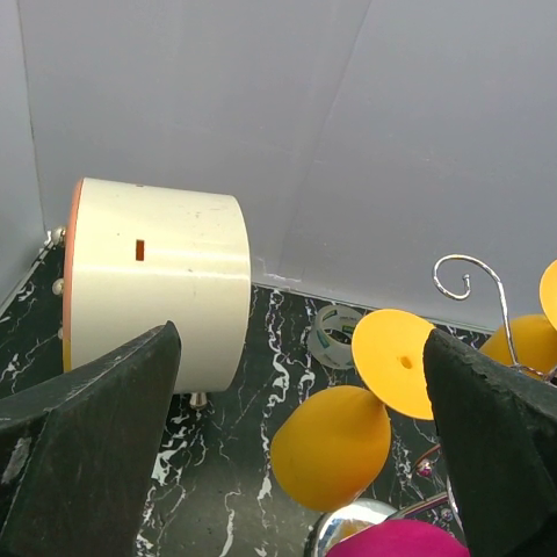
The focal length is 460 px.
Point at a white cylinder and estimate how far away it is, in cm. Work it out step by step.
Position in the image: (157, 255)
Opposite edges: (64, 277), (248, 299)
Apparent size = √((248 − 64)² + (299 − 277)²) = 185 px
True size ≈ 16.6 cm
Distance from the camera = focal length × true size ÷ apparent size = 460 × 16.6 ÷ 185 = 41.3 cm
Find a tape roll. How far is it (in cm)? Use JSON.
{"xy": [338, 319], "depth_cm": 74.6}
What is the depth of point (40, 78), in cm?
60.8
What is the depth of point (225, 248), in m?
0.46
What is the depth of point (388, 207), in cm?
74.1
